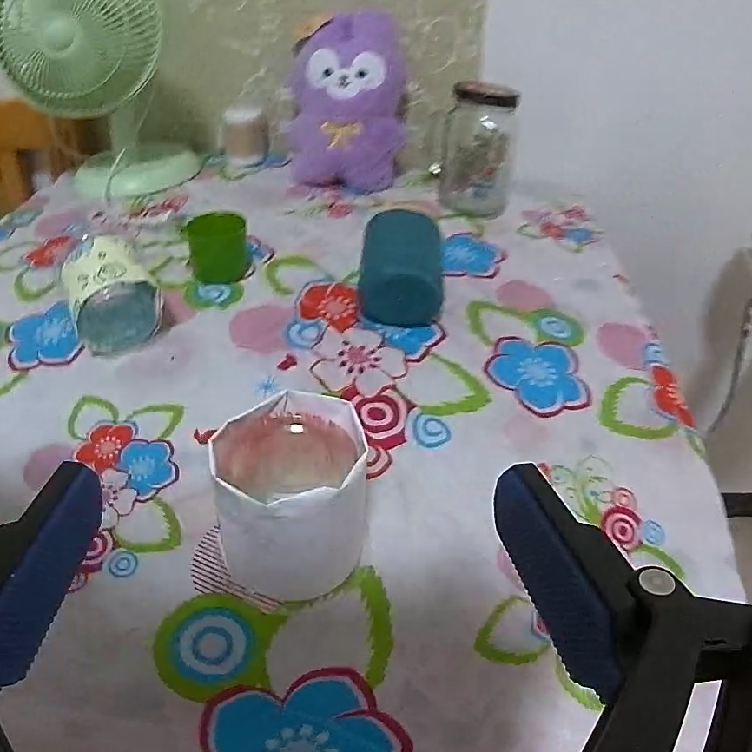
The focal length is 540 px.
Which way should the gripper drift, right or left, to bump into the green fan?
left

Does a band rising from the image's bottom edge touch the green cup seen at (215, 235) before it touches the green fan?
yes

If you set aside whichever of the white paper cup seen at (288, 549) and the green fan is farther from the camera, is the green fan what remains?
no

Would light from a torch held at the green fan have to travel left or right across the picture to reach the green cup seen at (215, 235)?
right

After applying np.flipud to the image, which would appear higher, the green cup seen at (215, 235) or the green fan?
the green cup

